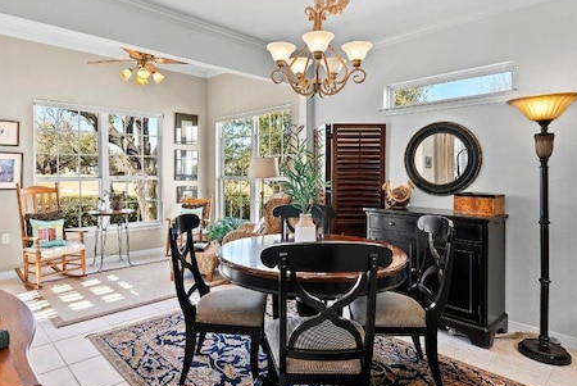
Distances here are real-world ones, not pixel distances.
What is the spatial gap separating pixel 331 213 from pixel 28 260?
360cm

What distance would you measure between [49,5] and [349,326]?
2.99 meters

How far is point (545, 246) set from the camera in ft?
9.83

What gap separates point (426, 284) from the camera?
3410 mm

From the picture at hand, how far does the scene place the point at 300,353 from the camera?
1.81 meters

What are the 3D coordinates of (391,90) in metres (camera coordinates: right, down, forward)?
(1.07, -1.07, 4.10)

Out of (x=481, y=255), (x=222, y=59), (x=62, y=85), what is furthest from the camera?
(x=62, y=85)

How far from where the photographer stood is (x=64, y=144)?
509 centimetres

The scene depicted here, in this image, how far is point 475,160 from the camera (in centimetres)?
353

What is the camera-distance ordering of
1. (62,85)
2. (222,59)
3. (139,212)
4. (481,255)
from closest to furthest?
(481,255)
(222,59)
(62,85)
(139,212)

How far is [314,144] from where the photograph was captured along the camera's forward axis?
15.1 ft

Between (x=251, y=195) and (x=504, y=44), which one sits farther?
(x=251, y=195)

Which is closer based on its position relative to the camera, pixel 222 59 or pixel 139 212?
pixel 222 59

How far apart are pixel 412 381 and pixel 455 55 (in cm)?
279

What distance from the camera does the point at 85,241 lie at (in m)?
5.28

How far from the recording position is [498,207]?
3272mm

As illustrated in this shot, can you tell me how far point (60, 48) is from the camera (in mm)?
4896

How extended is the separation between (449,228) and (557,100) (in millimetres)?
1244

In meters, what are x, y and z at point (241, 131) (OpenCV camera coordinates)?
(-0.76, -0.99, 6.12)

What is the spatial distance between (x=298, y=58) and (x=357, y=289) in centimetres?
171

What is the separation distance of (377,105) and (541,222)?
1.88 metres

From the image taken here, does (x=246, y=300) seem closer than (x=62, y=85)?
Yes

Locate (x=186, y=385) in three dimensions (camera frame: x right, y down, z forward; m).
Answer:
(-0.63, 1.18, 2.36)
